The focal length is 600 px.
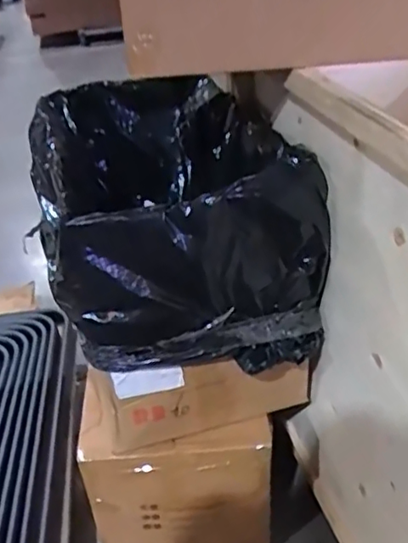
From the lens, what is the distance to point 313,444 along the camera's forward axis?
111.4 centimetres

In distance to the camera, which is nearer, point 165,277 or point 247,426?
point 165,277

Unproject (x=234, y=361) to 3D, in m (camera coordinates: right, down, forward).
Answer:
(0.046, 0.136, 0.911)

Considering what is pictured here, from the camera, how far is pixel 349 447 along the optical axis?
0.927 m

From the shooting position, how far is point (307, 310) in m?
0.888

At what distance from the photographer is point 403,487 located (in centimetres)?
78.5

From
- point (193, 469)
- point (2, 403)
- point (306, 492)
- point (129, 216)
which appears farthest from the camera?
point (2, 403)

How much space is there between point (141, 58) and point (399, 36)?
34.4 centimetres

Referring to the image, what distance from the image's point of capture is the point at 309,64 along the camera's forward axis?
2.725ft

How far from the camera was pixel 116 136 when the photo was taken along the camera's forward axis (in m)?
1.215

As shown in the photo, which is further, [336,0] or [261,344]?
[261,344]

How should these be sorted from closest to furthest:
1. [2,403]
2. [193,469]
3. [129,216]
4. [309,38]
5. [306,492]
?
[129,216], [309,38], [193,469], [306,492], [2,403]

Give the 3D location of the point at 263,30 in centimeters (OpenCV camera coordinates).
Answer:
(7.3, -29.9, 77.2)

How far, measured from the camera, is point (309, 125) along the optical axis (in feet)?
2.807

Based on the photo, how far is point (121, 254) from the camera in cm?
75.0

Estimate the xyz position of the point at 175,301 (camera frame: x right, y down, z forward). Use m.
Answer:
(-0.038, 0.041, 0.812)

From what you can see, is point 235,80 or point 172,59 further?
point 235,80

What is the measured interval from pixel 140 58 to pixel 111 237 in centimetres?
23.3

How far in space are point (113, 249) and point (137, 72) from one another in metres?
0.237

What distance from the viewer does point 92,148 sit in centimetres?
121.7

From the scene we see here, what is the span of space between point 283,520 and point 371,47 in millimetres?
905

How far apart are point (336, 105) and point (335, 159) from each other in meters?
0.083

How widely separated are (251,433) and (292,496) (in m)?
0.314
